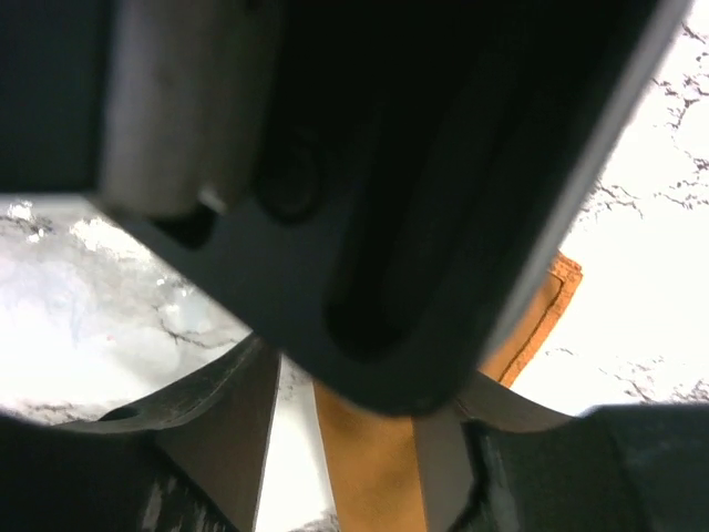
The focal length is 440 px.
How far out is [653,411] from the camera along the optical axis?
33mm

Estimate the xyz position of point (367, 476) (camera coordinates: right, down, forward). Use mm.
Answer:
(4, 86, 179)

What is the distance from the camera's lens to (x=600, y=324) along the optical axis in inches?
8.28

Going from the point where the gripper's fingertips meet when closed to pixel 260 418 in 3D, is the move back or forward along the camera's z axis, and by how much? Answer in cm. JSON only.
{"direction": "back", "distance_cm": 3.3}

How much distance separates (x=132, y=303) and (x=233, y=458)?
9.7 cm

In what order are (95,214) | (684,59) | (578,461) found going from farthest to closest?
(684,59) → (95,214) → (578,461)

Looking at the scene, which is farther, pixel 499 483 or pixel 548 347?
pixel 548 347

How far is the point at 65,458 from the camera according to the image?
46 millimetres

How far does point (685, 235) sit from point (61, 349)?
0.909 ft

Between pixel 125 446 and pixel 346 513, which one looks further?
pixel 346 513

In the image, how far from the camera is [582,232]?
0.194 m

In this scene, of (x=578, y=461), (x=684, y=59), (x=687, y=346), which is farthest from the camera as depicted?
(x=687, y=346)

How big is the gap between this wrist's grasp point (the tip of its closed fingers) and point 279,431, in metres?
0.074

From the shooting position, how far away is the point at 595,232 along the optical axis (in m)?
0.195

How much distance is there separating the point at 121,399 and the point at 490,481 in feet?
0.542

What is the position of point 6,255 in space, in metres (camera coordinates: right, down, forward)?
(-0.124, -0.005, 0.152)

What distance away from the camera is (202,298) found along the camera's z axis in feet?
0.556

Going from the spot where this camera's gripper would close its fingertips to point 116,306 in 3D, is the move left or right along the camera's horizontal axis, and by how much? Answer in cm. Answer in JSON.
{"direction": "left", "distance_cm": 8.5}

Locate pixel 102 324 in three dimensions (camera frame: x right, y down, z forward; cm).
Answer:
(-9.7, 2.1, 16.5)

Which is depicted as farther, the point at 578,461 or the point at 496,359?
the point at 496,359

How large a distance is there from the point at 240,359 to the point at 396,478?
0.107m

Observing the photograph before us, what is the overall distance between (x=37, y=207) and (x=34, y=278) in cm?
2.6

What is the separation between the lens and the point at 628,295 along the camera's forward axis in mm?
209

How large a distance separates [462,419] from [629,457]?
0.037 m

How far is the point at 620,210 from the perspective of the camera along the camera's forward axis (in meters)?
0.195

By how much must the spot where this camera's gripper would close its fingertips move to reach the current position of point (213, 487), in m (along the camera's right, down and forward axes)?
(-0.021, 0.021, -0.069)

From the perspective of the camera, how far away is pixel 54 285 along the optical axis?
0.518ft
